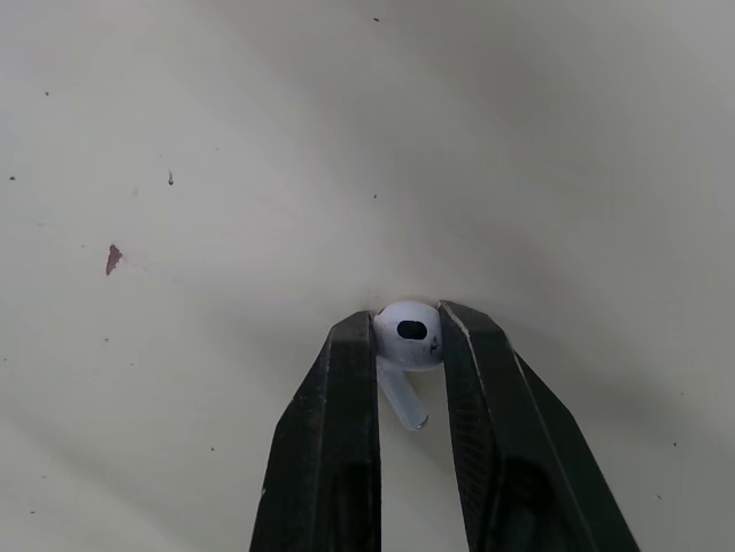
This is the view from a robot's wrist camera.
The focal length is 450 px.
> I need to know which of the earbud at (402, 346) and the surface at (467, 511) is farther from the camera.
The earbud at (402, 346) is farther.
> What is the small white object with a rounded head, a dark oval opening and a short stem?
A wireless earbud
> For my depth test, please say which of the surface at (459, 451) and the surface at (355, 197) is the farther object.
The surface at (355, 197) sits farther back.
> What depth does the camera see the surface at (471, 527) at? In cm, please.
7.2 centimeters.
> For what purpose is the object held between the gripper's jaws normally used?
Listening to audio
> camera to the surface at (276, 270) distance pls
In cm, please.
That's 10.4 centimeters.
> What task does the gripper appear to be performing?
The gripper appears to be grasping a white earbud on a pale surface.
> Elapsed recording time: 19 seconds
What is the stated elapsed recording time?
19 seconds
